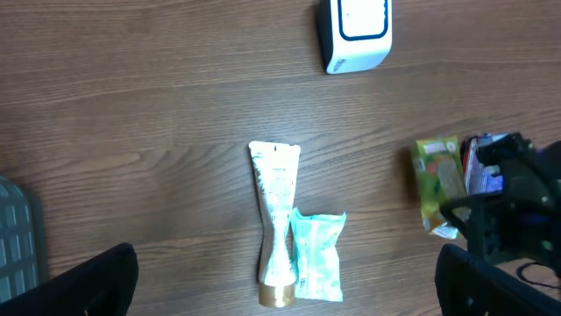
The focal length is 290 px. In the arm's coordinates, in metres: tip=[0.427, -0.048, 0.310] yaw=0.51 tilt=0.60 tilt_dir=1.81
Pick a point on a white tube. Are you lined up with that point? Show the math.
White tube: at (273, 156)
Where the gripper would land if lowered straight down: (241, 208)
Error right in the picture: about 0.041 m
Error up in the picture: about 0.071 m
Picture right, in the arm's axes = (cos(yaw), sin(yaw)) = (cos(0.51), sin(0.51)) = (0.873, 0.488)
Picture up, in the arm's axes = (-sin(yaw), cos(yaw)) = (-0.488, 0.873)
Move = error right * picture right + error up * picture up = 0.041 * (0.873, 0.488) + 0.071 * (-0.488, 0.873) = (0.001, 0.082) m
New position = tip + move = (0.427, -0.048) + (0.001, 0.082) = (0.428, 0.034) m
Length of the move = sqrt(0.001^2 + 0.082^2) = 0.082 m
Lined up (within 0.02 m)? 0.082 >= 0.02, so no
